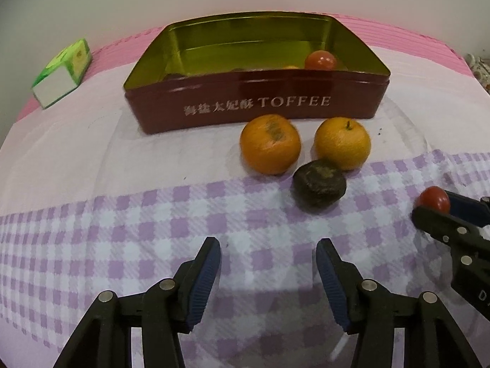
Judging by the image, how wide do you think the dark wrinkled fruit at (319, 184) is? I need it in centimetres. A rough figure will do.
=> Just about 3 cm.
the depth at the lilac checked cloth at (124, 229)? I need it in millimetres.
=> 133 mm.
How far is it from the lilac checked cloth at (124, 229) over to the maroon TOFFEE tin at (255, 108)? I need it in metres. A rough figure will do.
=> 0.14 m
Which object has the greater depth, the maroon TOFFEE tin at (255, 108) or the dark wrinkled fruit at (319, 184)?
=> The maroon TOFFEE tin is further.
